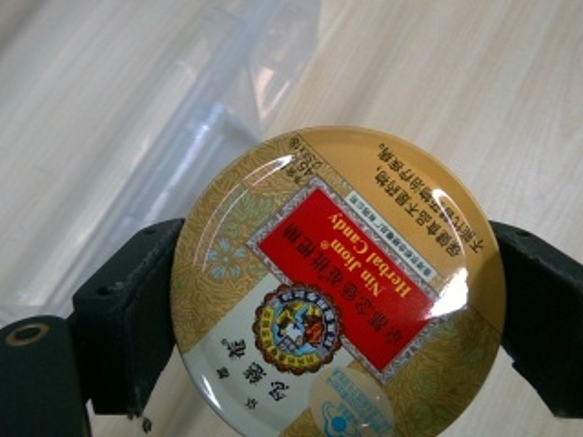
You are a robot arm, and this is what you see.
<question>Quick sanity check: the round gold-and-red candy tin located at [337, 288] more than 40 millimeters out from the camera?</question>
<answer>yep</answer>
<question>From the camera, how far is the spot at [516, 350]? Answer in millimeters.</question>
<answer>The camera is 83 millimeters from the spot at [516, 350].</answer>
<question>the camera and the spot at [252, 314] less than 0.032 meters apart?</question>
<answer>nope</answer>
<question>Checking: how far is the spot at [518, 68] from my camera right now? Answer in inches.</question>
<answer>9.7 inches, roughly.</answer>
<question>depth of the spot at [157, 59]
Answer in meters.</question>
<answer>Around 0.249 meters.</answer>
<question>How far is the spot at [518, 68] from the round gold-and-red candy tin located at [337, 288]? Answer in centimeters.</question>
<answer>My estimate is 24.2 centimeters.</answer>
